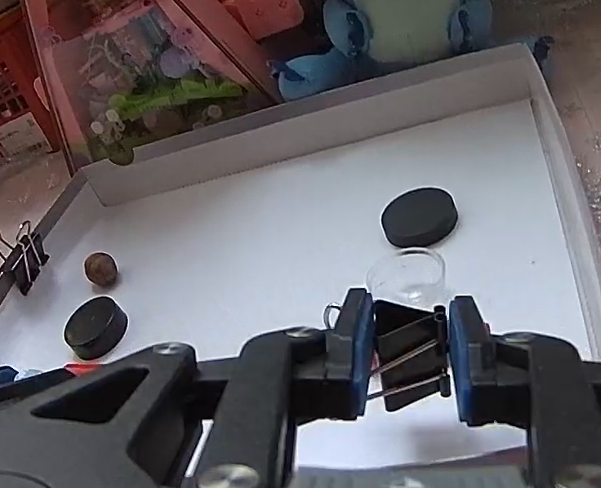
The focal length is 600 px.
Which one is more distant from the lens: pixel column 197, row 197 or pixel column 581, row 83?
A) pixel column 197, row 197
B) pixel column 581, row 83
A
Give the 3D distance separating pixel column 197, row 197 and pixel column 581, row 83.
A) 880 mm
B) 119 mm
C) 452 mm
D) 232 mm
D
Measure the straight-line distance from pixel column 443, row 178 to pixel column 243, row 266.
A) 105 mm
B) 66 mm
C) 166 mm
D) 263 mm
A
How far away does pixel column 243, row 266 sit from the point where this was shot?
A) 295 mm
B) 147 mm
A
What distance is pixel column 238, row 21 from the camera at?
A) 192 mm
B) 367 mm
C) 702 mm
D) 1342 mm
B
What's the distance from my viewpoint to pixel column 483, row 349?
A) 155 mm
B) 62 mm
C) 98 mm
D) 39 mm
C
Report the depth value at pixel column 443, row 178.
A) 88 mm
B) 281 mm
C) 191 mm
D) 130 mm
B
